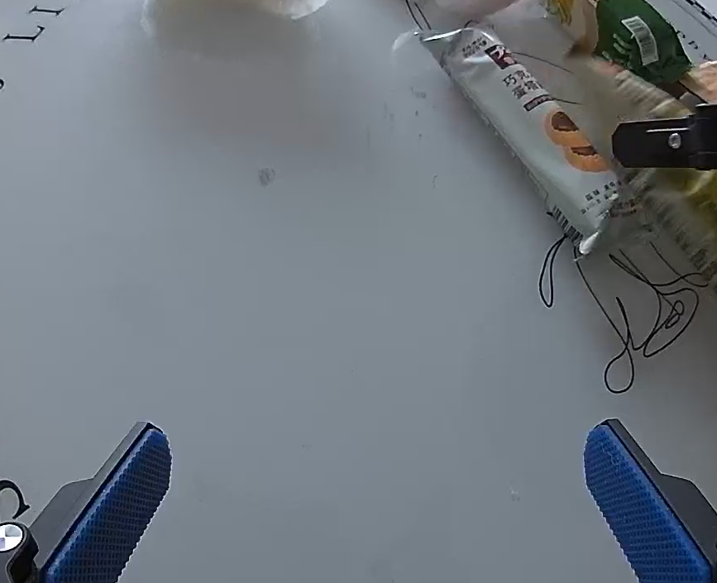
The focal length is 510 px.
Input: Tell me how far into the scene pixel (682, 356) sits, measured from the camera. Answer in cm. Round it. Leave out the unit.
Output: 18
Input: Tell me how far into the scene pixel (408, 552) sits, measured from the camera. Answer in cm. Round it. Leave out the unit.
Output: 13
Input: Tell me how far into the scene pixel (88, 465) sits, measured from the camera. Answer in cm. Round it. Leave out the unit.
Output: 13
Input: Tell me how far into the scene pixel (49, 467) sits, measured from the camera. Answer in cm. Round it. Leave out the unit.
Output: 13
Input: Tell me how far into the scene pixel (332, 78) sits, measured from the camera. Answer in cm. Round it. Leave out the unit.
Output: 21
